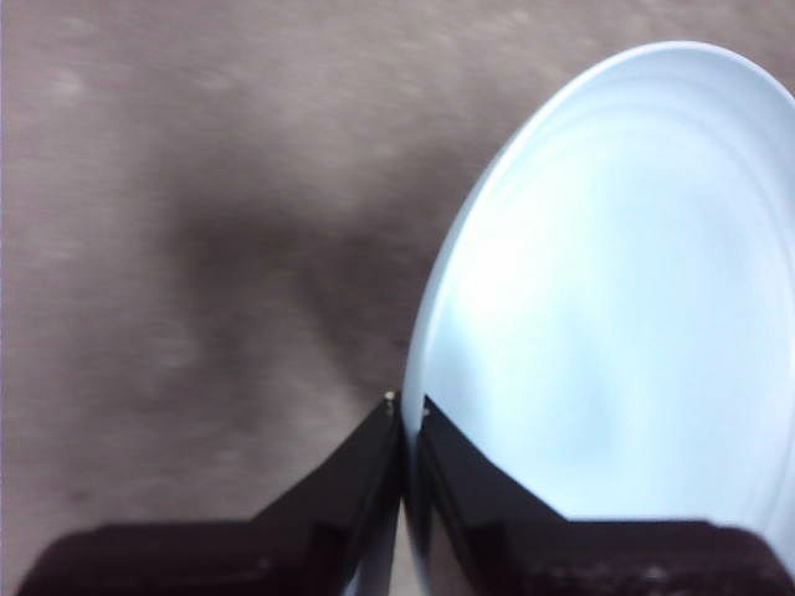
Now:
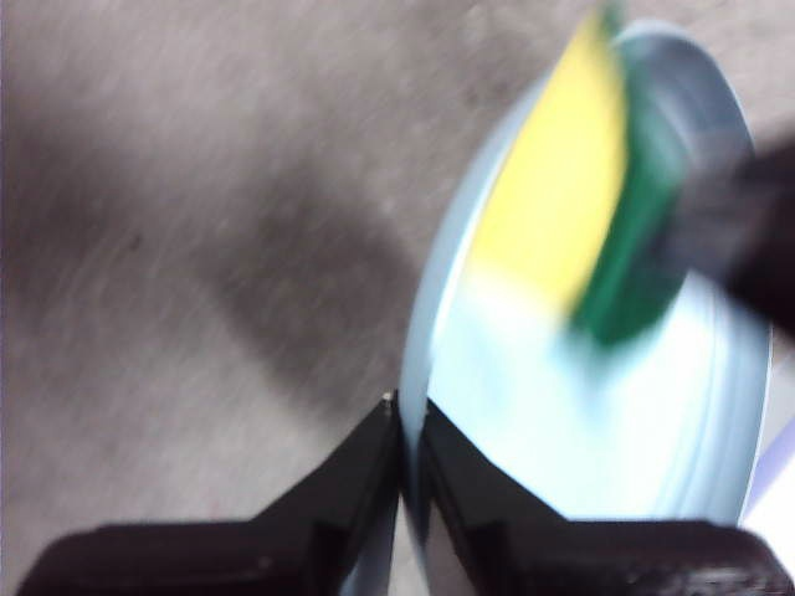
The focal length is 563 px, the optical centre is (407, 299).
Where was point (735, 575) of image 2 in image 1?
on the gripper
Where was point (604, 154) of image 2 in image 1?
out of view
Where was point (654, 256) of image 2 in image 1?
out of view
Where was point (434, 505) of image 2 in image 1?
on the gripper
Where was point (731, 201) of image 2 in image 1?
out of view
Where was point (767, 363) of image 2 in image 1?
out of view
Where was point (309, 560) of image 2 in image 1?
on the gripper
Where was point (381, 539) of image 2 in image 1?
on the gripper
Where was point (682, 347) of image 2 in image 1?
out of view
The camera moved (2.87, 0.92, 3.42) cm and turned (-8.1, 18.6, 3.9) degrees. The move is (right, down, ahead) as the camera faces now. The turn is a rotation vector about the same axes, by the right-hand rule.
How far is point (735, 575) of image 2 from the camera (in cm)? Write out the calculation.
In image 1: it moves with the camera, so can't triangulate
Depth by eye: about 5.2 cm
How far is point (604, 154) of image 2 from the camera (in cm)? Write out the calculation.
In image 1: out of view, so can't triangulate
Depth by eye: about 16.5 cm
